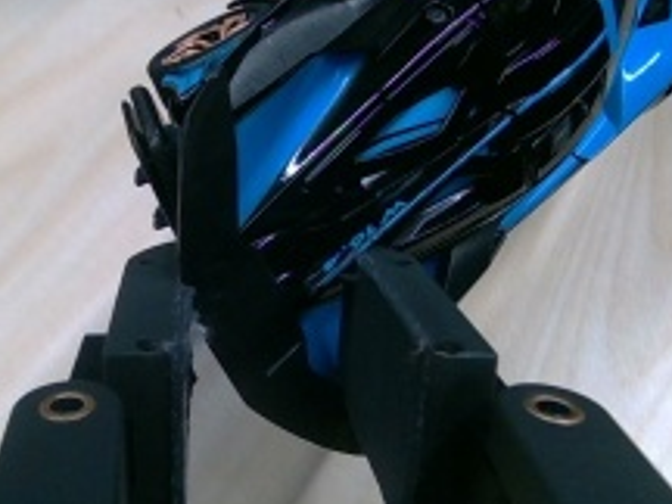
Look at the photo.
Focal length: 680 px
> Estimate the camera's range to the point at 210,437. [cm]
15.2 cm
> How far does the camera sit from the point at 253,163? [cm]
9.5 cm
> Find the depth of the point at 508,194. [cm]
12.2 cm
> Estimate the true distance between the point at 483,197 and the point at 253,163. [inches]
1.7 in
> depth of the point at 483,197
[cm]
11.9 cm
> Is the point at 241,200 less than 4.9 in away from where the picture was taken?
yes
